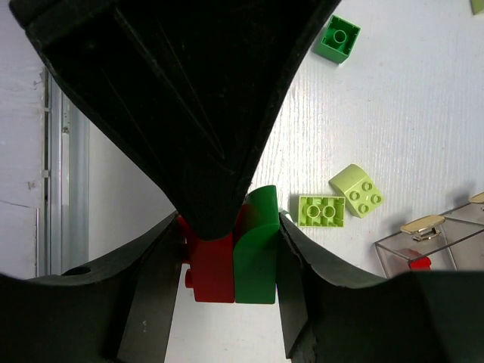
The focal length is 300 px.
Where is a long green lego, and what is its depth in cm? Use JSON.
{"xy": [255, 236], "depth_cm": 12.1}
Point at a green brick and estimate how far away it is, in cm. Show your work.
Location: (320, 211)
Opposite edges: (299, 211), (343, 211)
Size in the image = 343 - 299 = 44 px
Physical size ≈ 4.5 cm
Distance = focal length * physical size / size in the image = 300 * 4.5 / 44 = 30.7 cm
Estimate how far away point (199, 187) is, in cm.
9.9
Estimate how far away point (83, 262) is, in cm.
30.4
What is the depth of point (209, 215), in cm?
10.4
